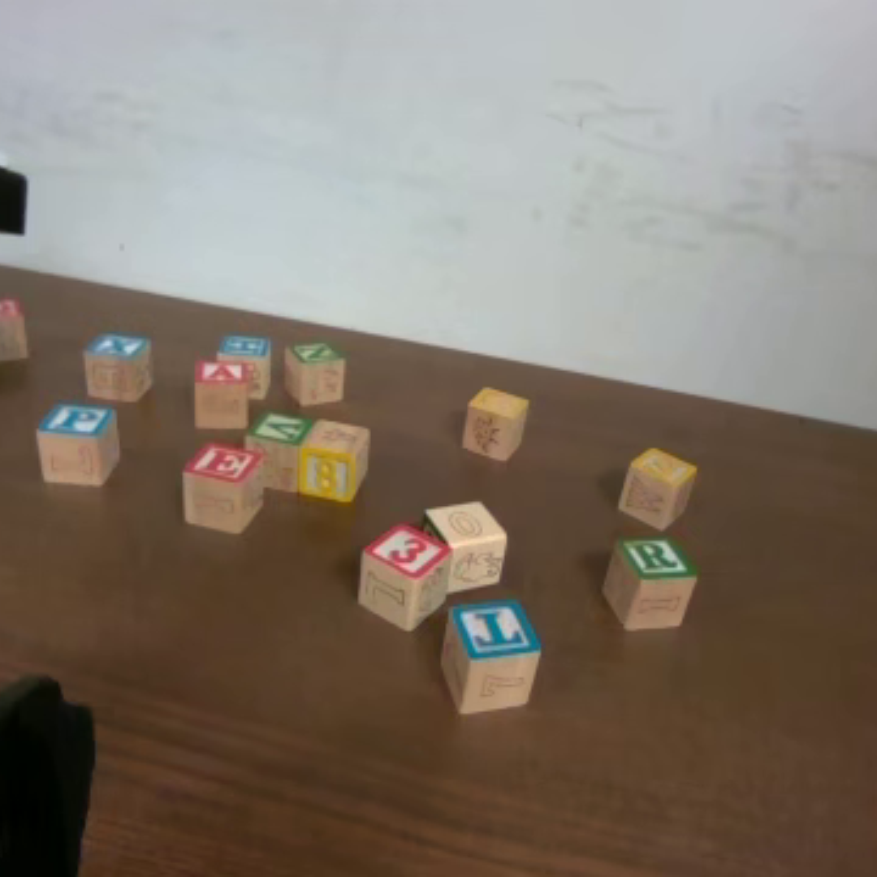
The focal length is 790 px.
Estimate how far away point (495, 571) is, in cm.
38.0
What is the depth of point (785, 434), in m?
0.59
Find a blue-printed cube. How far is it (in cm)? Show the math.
Position in the image: (74, 437)
Endpoints: (77, 405), (77, 483)
Size in pixels = 483 - 405 = 78 px
Actual size ~ 4.1 cm
Distance from the camera = focal length * actual size / size in pixels = 790 * 4.1 / 78 = 41.5 cm
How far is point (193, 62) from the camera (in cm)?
55.9
